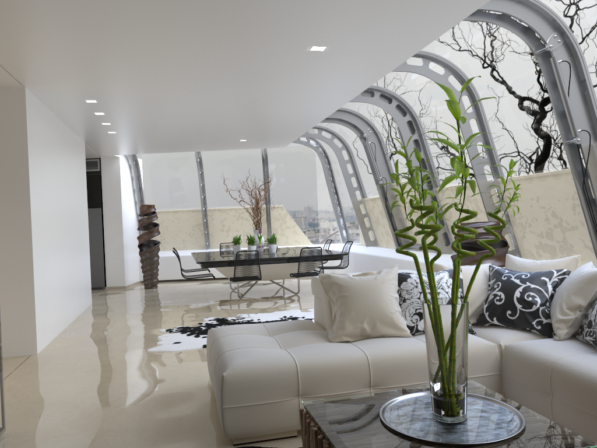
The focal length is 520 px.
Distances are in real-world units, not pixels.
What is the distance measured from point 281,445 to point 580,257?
3984 mm

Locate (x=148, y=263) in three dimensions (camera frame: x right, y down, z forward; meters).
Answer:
(-3.21, 0.85, 11.06)

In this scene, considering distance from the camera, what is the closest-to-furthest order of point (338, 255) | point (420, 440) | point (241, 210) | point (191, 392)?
point (420, 440), point (191, 392), point (338, 255), point (241, 210)

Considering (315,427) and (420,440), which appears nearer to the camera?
(420,440)

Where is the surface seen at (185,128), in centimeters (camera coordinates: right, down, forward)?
(-182, -155, 833)

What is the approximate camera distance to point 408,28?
435 cm

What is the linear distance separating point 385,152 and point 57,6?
6.42m

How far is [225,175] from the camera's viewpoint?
12386 mm

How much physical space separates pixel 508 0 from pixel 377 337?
3188 millimetres

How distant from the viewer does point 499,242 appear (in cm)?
568

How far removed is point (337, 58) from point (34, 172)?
142 inches

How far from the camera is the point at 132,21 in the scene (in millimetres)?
3952

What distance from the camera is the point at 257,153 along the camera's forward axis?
39.9 feet

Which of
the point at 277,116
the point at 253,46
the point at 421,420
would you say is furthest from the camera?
the point at 277,116

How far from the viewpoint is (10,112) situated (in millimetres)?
5568

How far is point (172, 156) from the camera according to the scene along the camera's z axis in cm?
1216

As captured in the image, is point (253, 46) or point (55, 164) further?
point (55, 164)

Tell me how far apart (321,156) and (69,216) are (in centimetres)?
608

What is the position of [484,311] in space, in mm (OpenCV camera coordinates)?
(1370, 643, 3816)

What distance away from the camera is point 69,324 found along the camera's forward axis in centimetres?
730

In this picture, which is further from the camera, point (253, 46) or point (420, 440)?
point (253, 46)

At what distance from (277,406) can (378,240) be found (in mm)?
7983

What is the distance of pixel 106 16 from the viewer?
382 cm
